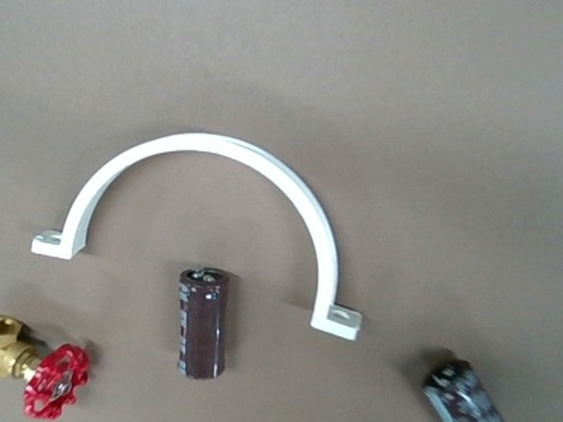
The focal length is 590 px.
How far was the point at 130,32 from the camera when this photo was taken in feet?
1.09

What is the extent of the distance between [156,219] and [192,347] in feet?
0.26

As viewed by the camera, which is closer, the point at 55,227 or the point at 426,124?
the point at 426,124

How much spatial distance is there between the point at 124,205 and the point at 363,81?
15.7cm

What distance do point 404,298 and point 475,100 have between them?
0.12m

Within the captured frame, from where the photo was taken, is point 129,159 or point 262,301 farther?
point 262,301

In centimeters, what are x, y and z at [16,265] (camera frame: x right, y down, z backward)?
(-17.4, 3.6, -37.5)

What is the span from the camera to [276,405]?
0.38 m

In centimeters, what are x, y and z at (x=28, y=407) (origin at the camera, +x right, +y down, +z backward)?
(-15.4, 12.0, -34.3)

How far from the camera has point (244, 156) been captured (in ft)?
1.07

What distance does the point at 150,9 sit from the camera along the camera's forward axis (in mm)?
330

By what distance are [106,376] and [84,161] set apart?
14.6 cm

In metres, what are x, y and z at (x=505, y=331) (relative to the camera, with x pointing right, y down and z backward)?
(0.129, 0.070, -0.352)

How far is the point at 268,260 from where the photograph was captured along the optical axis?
0.36m

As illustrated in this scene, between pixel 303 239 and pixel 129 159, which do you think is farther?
pixel 303 239

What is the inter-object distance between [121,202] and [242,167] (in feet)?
0.26

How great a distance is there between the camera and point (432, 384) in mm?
344

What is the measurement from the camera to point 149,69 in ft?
1.11

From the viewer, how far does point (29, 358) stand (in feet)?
1.20

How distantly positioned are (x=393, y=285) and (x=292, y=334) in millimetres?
68

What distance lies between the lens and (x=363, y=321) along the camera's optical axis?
1.178ft
